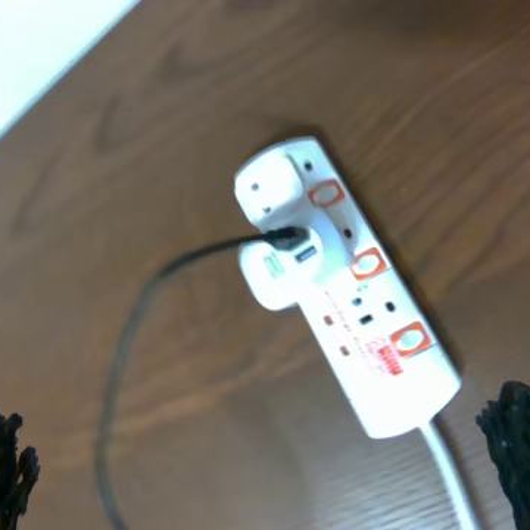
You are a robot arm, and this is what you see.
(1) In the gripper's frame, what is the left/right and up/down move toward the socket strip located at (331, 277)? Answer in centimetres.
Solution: Shift 6.3 cm to the right and 7.0 cm down.
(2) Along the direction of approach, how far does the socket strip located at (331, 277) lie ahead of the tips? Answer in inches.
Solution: 8.4 in forward.
